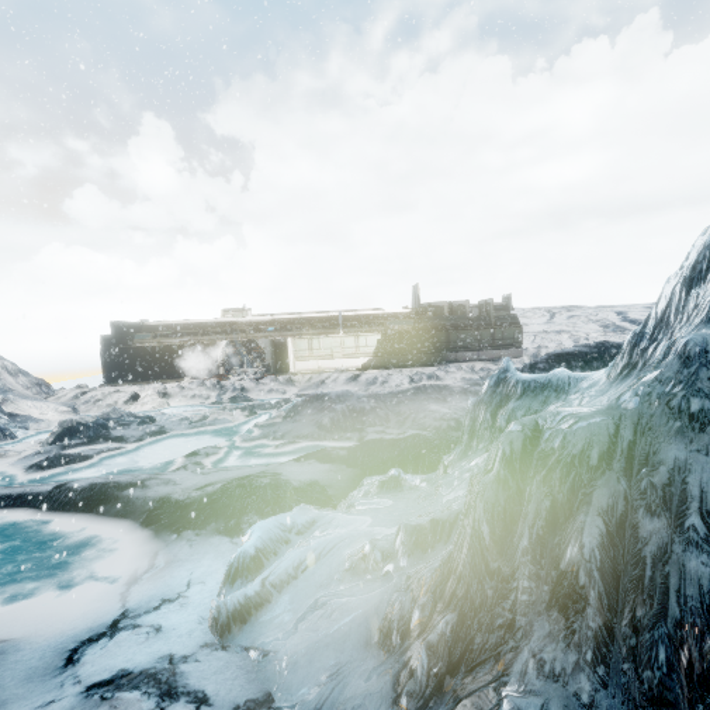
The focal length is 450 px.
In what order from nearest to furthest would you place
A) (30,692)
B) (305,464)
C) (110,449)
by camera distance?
(30,692) < (305,464) < (110,449)

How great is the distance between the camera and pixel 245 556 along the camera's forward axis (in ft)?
23.7

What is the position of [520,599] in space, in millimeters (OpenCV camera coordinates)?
(1214, 1794, 3141)

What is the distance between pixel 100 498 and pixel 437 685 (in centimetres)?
1103

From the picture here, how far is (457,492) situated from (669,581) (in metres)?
4.28

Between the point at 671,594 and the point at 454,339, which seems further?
the point at 454,339

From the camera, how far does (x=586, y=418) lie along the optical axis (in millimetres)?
3591

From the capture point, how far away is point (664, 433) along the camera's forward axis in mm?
3185

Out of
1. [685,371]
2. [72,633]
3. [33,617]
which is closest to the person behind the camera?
[685,371]

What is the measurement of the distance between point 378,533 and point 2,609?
646 centimetres

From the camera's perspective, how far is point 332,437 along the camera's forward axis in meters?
17.2

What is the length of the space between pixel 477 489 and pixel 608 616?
1.48 meters

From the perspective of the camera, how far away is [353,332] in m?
35.3

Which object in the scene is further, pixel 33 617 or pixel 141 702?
pixel 33 617

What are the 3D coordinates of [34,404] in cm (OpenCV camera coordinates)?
(-1880, 303, 2701)

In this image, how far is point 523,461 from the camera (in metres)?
3.74

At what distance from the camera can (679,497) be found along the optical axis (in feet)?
9.17

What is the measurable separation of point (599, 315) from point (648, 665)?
6073 centimetres

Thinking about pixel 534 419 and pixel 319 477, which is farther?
pixel 319 477

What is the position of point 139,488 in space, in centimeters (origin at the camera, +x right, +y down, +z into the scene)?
(-574, 363, 1206)

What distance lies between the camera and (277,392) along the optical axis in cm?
3006

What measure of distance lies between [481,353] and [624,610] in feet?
111

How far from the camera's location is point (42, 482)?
1448 centimetres
